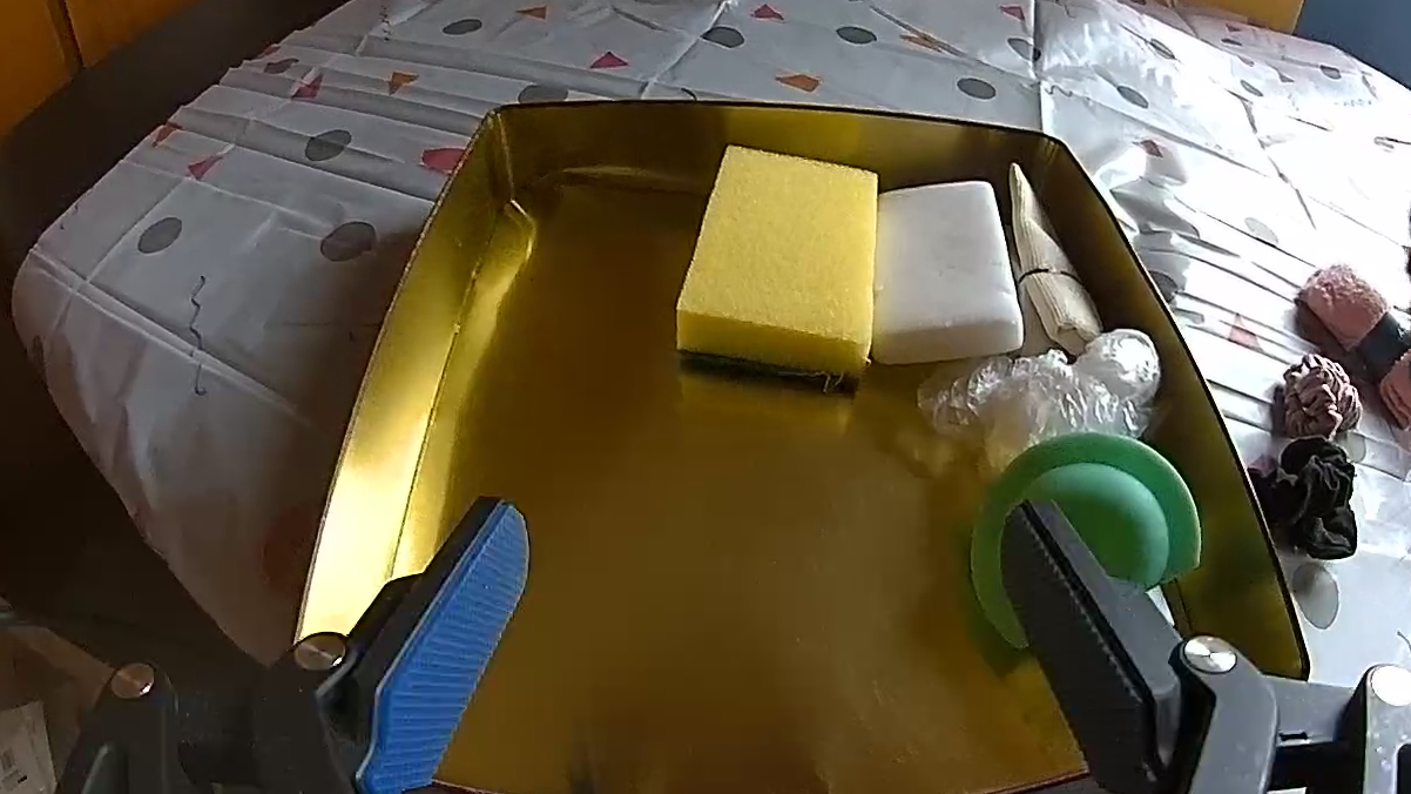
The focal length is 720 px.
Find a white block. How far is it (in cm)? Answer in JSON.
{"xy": [944, 273], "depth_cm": 27.3}
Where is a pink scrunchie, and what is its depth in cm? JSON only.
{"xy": [1322, 398], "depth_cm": 25.6}
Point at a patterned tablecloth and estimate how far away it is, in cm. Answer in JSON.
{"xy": [780, 14], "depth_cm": 51.4}
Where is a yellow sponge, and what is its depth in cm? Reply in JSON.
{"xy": [780, 261], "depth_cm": 27.0}
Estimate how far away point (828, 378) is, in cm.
27.2
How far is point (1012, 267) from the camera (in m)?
0.279
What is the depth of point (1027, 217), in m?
0.295
